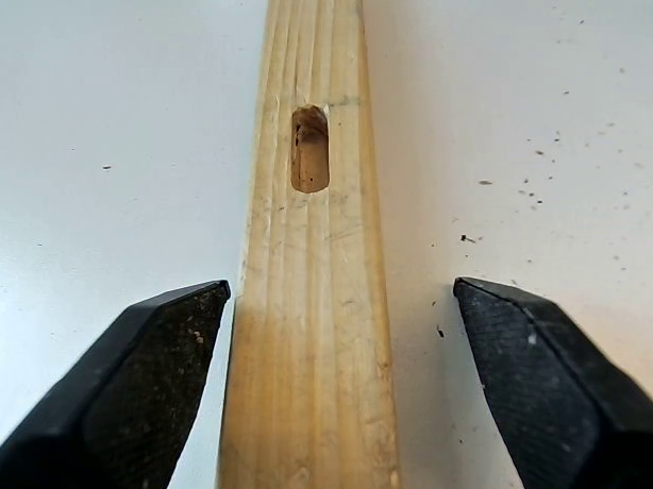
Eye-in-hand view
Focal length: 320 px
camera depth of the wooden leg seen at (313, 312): 0.082m
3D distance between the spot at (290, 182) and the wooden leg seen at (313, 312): 0.041m
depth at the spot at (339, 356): 0.076m
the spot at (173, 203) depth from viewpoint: 0.128m
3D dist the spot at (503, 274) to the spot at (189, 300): 0.094m
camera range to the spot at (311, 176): 0.105m
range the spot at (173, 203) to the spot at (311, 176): 0.059m
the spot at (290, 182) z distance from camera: 0.100m
